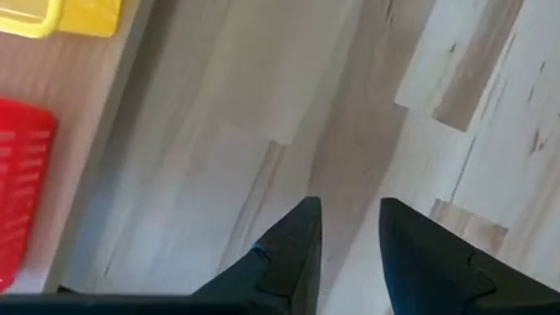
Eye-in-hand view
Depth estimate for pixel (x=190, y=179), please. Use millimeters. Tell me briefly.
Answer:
About 252 mm.
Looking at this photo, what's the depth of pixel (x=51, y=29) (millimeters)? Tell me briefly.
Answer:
Around 155 mm.
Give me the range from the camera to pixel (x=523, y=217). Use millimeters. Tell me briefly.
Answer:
Somewhere near 214 mm.
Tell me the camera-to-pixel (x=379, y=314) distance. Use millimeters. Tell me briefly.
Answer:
Its depth is about 233 mm.
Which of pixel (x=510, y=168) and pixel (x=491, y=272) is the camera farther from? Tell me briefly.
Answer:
Pixel (x=510, y=168) sits farther back.
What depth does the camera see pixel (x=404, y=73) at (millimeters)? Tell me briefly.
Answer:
Around 224 mm.
